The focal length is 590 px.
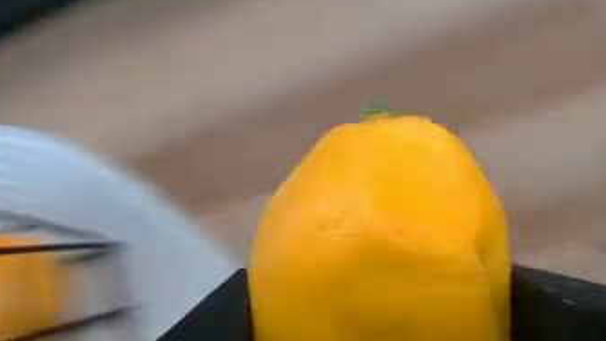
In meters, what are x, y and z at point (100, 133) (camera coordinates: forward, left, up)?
(0.238, 0.081, 0.015)

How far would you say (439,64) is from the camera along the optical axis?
19.8cm

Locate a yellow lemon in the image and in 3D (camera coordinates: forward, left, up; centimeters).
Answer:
(383, 314), at (8.0, -1.1, -2.0)

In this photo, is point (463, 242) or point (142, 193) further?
point (142, 193)

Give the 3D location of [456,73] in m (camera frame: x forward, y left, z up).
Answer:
(0.196, -0.051, 0.032)

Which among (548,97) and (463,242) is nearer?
(463,242)

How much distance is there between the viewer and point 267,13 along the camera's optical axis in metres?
0.22

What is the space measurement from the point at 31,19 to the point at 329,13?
0.13 meters

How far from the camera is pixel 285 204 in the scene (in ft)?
0.30

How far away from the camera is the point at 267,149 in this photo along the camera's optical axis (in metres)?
0.22

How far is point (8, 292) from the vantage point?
17.7cm

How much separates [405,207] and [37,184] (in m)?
0.20

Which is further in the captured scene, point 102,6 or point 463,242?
point 102,6

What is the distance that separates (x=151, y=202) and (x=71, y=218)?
0.123 ft

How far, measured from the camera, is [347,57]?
208 millimetres

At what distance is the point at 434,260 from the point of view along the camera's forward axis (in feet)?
0.26

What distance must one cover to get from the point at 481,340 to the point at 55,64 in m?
0.22

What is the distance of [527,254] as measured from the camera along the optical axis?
0.614 feet
